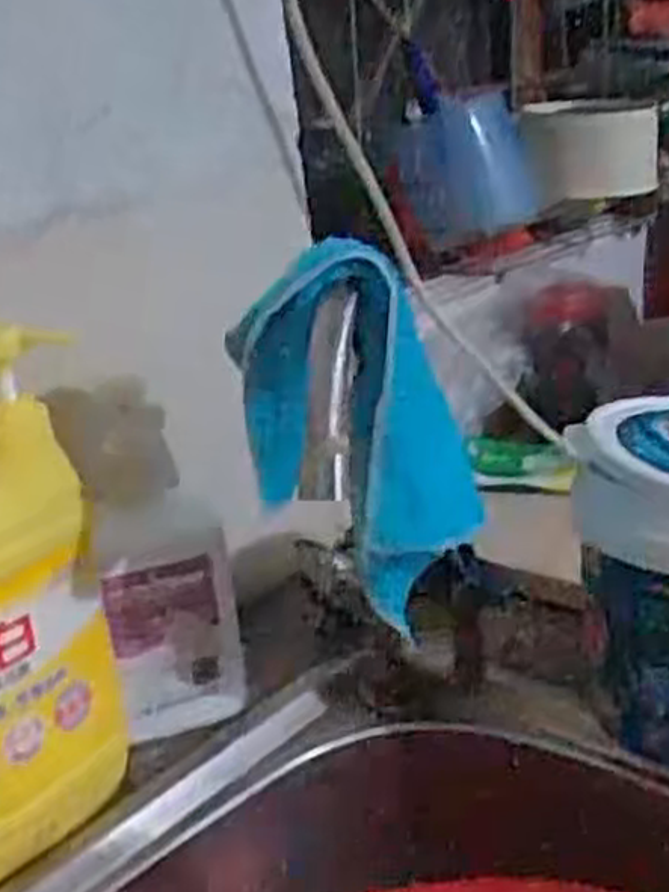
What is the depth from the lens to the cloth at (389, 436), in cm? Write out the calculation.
Opposite edges: (271, 284), (408, 638)
Real size across the line of sight ≈ 17.1 cm
Size in pixels = sqrt((408 - 271)^2 + (638 - 284)^2) = 380 px
Focal length ≈ 1150 px
Distance from the camera = focal length * real size / size in pixels = 1150 * 17.1 / 380 = 51.8 cm
